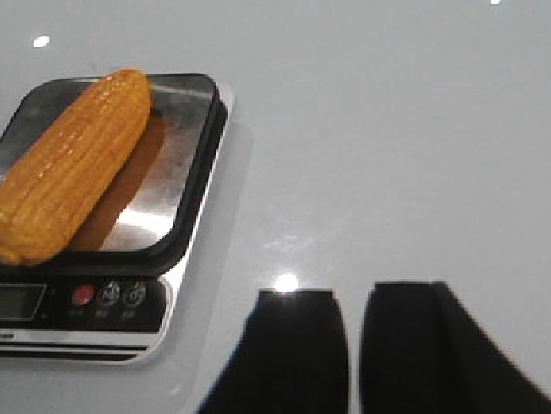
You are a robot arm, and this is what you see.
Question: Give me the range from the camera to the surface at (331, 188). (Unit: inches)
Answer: 16.8 inches

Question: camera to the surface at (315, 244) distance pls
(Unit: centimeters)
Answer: 40.4 centimeters

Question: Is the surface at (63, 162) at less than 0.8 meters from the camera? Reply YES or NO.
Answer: YES

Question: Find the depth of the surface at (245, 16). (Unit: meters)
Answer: 0.554 meters

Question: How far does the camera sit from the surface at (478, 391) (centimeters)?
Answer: 8.2 centimeters

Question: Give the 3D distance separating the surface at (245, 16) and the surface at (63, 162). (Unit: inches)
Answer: 9.1 inches

